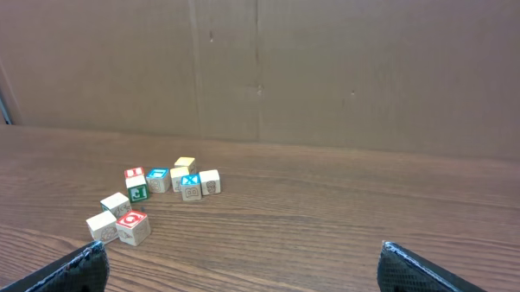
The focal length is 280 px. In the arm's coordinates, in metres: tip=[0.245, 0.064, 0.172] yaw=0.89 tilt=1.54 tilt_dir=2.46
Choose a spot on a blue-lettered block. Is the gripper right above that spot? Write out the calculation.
Blue-lettered block: at (190, 185)
Going straight down, the gripper lands: below the picture
Offset right in the picture ≈ -0.088 m
Offset up in the picture ≈ 0.302 m
Picture right, in the arm's axes = (cos(yaw), sin(yaw)) = (cos(0.89), sin(0.89)) = (0.629, 0.777)
Picture up, in the arm's axes = (-sin(yaw), cos(yaw)) = (-0.777, 0.629)
Move = offset right × picture right + offset up × picture up = -0.088 × (0.629, 0.777) + 0.302 × (-0.777, 0.629) = (-0.290, 0.122) m
Target = tip + move = (0.245, 0.064) + (-0.290, 0.122) = (-0.045, 0.186) m
Length of the move = √((-0.290)² + 0.122²) = 0.315 m
Lined up (within 0.02 m)? 0.315 ≥ 0.02, so no
